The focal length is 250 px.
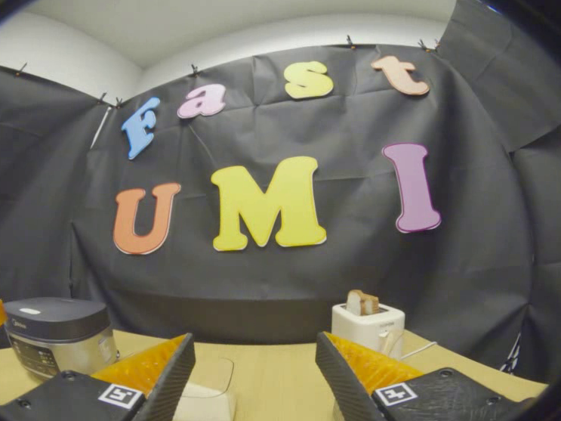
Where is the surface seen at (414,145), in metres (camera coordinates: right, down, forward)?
(0.469, -0.273, 0.760)

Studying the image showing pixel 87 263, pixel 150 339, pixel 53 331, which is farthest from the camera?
pixel 87 263

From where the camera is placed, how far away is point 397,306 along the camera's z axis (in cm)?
67.0

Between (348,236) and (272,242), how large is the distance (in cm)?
23.5

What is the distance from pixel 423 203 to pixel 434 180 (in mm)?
110

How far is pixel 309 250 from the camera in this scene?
0.743 meters

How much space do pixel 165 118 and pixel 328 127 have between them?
0.769m

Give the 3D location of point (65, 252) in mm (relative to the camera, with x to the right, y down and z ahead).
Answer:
(-1066, 191, 876)

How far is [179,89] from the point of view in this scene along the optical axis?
111.5 centimetres

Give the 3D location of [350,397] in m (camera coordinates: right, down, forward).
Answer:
(0.034, 0.088, 0.075)

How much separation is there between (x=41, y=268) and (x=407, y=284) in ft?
4.953

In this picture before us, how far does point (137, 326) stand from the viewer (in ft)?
2.535

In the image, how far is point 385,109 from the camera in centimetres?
81.6

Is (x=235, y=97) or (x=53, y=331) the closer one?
(x=53, y=331)

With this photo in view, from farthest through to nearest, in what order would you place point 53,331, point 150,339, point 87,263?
point 87,263, point 150,339, point 53,331

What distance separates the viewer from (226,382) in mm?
428

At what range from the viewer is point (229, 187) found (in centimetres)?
85.4

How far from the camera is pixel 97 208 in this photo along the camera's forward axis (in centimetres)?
97.2

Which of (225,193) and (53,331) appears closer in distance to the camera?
(53,331)

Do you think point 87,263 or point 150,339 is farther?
point 87,263

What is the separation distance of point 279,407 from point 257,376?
156 mm

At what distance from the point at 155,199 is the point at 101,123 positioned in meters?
0.894

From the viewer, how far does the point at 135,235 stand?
0.890 metres
